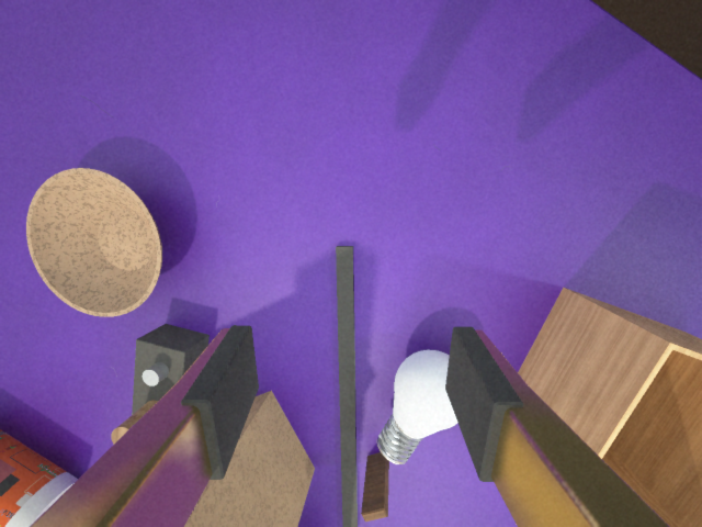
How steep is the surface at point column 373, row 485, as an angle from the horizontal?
90 deg
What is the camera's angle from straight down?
14 deg
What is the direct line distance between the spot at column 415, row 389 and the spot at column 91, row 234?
27.0 centimetres
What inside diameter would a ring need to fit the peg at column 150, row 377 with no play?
1.3 centimetres
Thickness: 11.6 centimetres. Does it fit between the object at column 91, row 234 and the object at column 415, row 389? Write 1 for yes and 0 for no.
1
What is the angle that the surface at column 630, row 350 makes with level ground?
90 deg
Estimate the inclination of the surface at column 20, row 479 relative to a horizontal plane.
80 deg
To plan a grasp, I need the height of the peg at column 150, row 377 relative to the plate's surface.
1.1 centimetres
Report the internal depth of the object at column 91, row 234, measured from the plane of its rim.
2.9 centimetres
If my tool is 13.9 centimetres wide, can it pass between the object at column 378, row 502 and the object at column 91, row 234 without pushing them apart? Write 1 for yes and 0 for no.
1
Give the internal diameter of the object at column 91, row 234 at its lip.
9.9 centimetres
